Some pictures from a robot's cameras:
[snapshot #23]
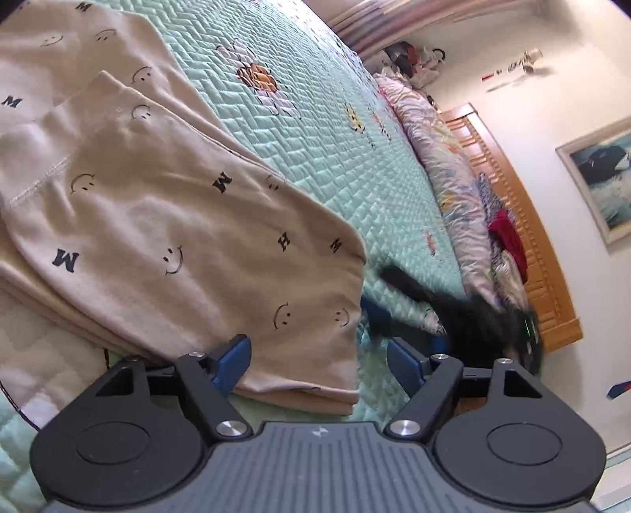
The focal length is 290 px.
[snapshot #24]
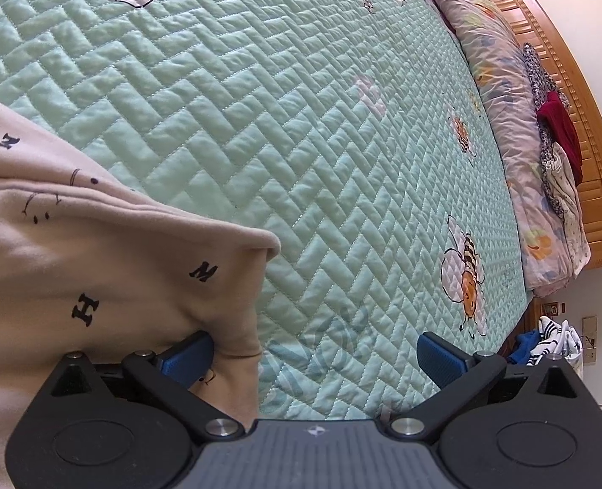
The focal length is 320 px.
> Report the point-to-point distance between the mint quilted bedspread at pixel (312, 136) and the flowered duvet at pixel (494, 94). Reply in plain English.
A straight line from the mint quilted bedspread at pixel (312, 136) to the flowered duvet at pixel (494, 94) would be 93.3 cm long.
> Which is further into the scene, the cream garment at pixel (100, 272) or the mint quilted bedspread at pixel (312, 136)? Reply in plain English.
For the cream garment at pixel (100, 272) versus the mint quilted bedspread at pixel (312, 136), the deeper object is the mint quilted bedspread.
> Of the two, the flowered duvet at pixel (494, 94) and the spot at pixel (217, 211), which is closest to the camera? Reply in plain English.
From the camera's viewpoint, the closer of the flowered duvet at pixel (494, 94) and the spot at pixel (217, 211) is the spot at pixel (217, 211).
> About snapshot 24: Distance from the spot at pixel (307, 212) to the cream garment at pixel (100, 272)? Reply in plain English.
The distance separating the cream garment at pixel (100, 272) and the spot at pixel (307, 212) is roughly 12.9 cm.
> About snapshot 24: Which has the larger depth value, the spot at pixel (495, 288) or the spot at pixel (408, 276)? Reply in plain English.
Looking at the spot at pixel (495, 288) and the spot at pixel (408, 276), the one further back is the spot at pixel (495, 288).
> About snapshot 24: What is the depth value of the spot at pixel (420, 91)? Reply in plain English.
Looking through the camera, the spot at pixel (420, 91) is about 40.0 cm away.
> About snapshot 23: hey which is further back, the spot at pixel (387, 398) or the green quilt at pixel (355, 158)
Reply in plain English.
Comparing how far the spot at pixel (387, 398) and the green quilt at pixel (355, 158) are from the camera, the farther is the green quilt at pixel (355, 158).
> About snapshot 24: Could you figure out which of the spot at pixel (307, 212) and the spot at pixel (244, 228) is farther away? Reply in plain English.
Of the spot at pixel (307, 212) and the spot at pixel (244, 228), the more distant from the viewpoint is the spot at pixel (307, 212).
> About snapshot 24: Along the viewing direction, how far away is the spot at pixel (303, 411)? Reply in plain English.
The depth of the spot at pixel (303, 411) is 16.7 cm.
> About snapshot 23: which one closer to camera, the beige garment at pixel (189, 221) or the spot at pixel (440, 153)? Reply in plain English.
Measured from the camera, the closer of the beige garment at pixel (189, 221) and the spot at pixel (440, 153) is the beige garment at pixel (189, 221).
